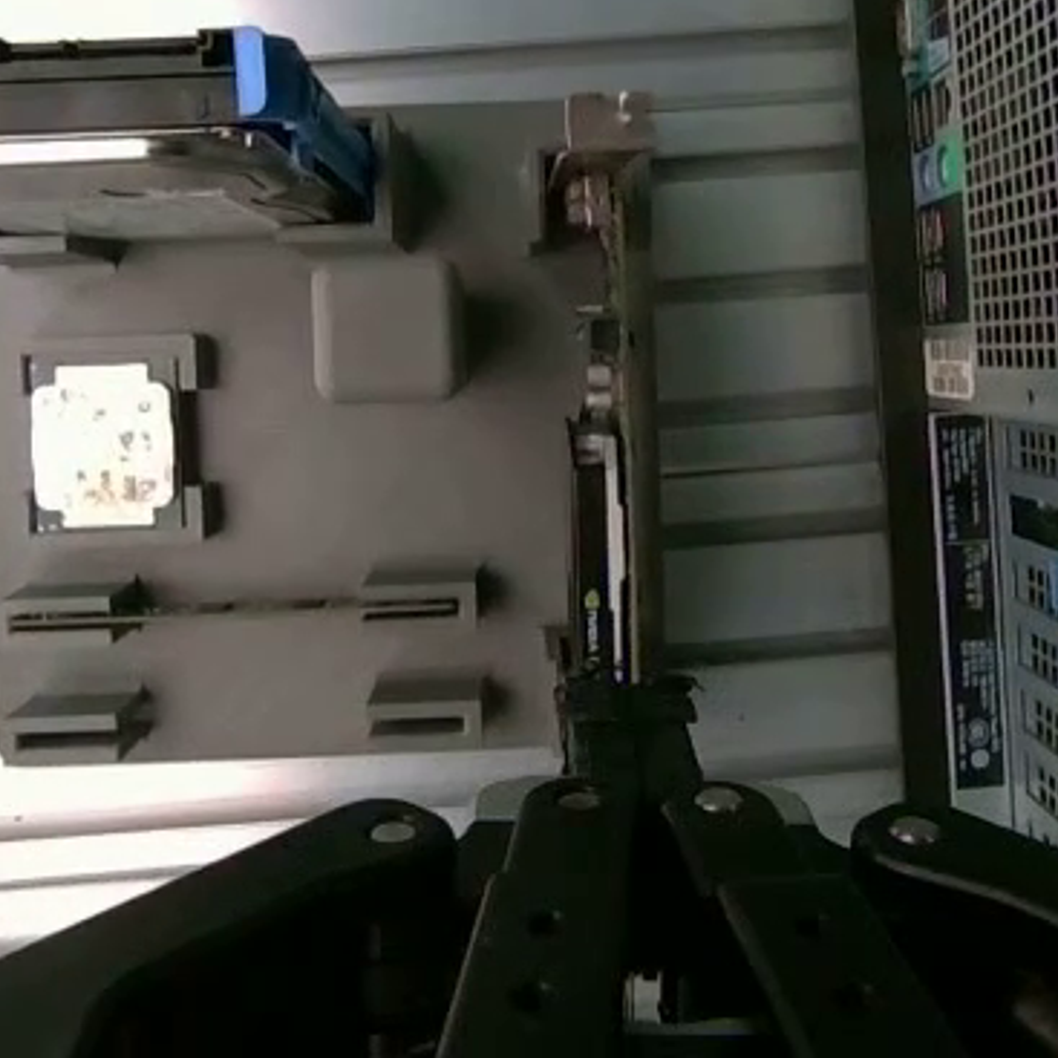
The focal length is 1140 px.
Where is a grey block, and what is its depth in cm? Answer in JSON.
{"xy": [387, 309], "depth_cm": 22.3}
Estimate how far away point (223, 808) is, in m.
0.372
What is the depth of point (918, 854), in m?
0.099
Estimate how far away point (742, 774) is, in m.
0.373
